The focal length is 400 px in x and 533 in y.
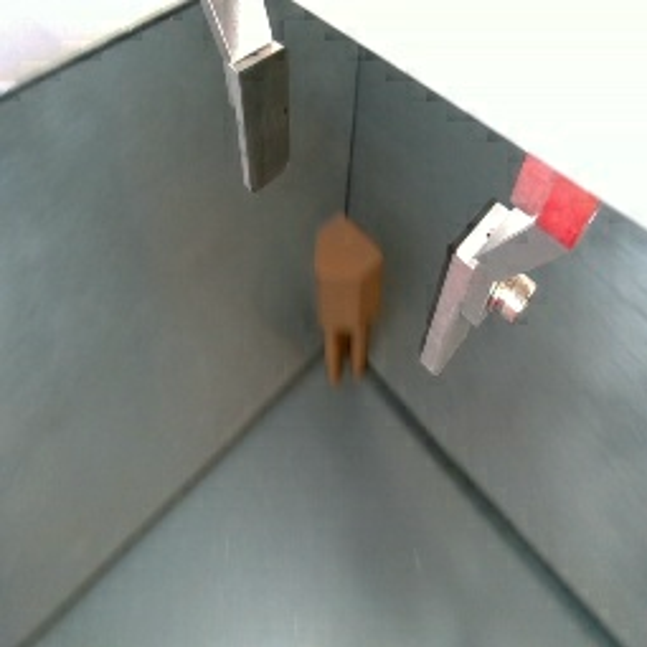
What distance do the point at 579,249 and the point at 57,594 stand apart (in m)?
0.358

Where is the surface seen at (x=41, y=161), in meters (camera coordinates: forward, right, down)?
(0.230, -0.166, -0.072)

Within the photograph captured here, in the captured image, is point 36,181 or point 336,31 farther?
point 336,31

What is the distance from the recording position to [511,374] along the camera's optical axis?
257 mm

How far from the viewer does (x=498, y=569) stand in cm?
25.2

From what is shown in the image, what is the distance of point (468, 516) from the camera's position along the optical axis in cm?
26.8

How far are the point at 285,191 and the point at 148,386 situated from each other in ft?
0.474

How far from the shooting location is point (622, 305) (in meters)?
0.227

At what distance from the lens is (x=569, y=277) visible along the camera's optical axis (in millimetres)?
242

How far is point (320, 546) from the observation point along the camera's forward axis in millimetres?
262

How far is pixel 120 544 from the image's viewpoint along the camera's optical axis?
0.257m

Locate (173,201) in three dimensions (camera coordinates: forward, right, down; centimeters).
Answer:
(26.5, -10.1, -6.1)

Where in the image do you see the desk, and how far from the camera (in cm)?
(280, 546), 26.3 cm

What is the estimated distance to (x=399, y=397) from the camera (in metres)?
0.298

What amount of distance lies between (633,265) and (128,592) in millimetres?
341

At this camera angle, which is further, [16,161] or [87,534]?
[87,534]

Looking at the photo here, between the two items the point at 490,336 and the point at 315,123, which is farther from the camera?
the point at 315,123

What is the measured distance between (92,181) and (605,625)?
0.362 meters
